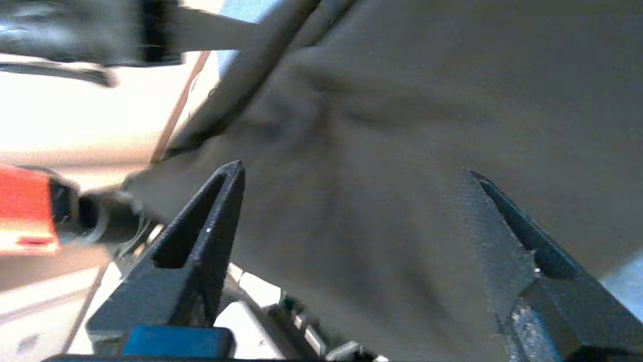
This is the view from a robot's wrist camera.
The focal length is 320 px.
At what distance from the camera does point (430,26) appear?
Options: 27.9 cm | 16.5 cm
27.9 cm

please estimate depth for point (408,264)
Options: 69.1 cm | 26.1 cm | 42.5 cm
26.1 cm

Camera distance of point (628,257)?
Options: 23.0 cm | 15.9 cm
23.0 cm

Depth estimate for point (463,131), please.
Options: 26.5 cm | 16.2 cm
26.5 cm

